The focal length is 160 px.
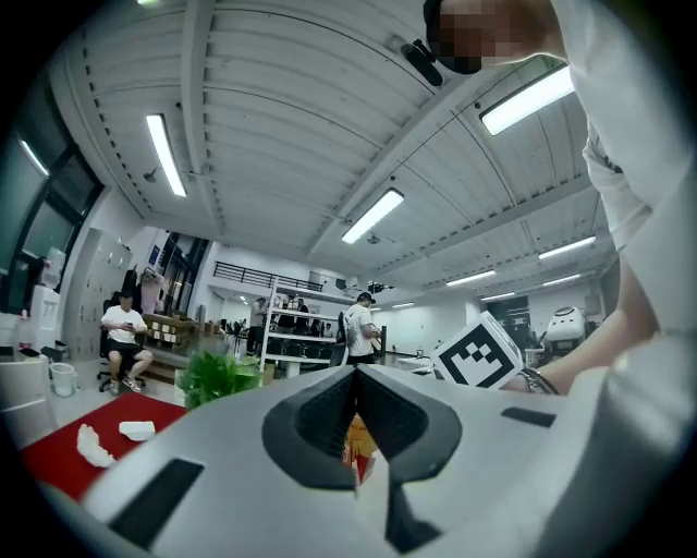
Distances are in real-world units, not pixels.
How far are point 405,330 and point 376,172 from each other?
532.2cm

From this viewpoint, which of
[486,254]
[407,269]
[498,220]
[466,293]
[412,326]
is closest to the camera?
[498,220]

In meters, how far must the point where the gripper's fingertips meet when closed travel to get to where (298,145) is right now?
2.010

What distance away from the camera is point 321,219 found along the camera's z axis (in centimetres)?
258.2

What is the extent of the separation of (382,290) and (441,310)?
2127 mm

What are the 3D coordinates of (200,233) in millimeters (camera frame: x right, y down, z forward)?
(-2968, -981, 2526)

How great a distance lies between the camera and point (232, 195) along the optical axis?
6.564ft

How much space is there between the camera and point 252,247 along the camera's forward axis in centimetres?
309.0

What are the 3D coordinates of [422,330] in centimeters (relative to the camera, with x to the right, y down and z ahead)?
(244.5, 163.6, 525.6)

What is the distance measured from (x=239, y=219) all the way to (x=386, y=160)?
2.697 m

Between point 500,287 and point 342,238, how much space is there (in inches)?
217.25

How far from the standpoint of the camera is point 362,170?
1.658 m

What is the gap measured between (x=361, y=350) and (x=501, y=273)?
4.127 metres

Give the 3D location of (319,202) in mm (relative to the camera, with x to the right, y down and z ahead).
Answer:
(-442, -1162, 2197)

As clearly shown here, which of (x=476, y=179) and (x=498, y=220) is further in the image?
(x=498, y=220)

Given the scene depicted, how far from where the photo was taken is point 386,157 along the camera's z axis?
51.38 inches

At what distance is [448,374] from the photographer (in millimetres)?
133

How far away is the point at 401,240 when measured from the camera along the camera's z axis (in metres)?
2.985

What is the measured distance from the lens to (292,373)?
252.1cm

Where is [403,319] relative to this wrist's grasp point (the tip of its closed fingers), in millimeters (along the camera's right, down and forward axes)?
(1937, 1302, 5696)

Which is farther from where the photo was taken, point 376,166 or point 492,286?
point 492,286

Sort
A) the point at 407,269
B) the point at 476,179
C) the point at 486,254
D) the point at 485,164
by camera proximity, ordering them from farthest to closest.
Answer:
the point at 407,269, the point at 486,254, the point at 476,179, the point at 485,164

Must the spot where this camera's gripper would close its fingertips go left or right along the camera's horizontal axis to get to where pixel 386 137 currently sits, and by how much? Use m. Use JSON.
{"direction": "right", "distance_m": 0.332}

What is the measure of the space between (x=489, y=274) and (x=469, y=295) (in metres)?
2.234

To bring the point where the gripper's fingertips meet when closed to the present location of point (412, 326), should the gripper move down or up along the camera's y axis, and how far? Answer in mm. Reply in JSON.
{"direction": "down", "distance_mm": 1486}

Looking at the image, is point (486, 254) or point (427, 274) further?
point (427, 274)

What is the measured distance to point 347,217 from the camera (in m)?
2.495
